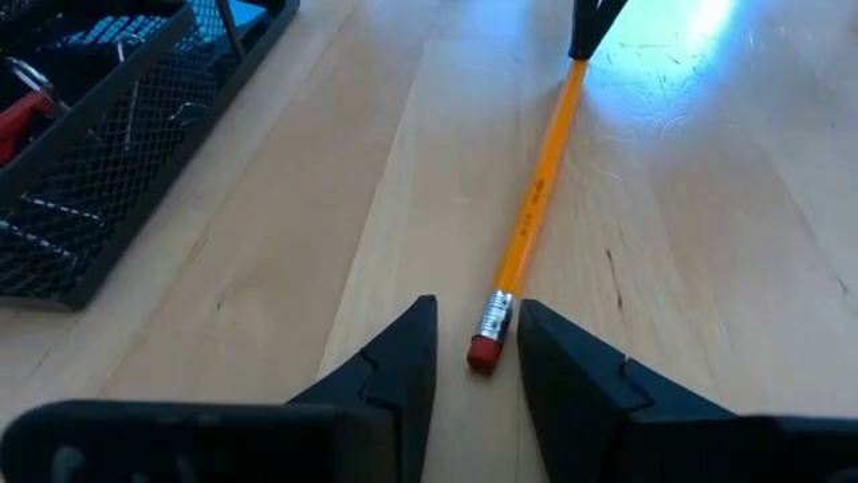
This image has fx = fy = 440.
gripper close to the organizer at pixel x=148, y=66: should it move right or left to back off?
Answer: Right.
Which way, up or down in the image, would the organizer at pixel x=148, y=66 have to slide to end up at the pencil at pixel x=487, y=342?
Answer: Down.
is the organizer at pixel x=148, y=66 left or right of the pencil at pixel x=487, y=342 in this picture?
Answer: Left.
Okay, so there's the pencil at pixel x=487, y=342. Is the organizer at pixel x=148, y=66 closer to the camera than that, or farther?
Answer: Farther.
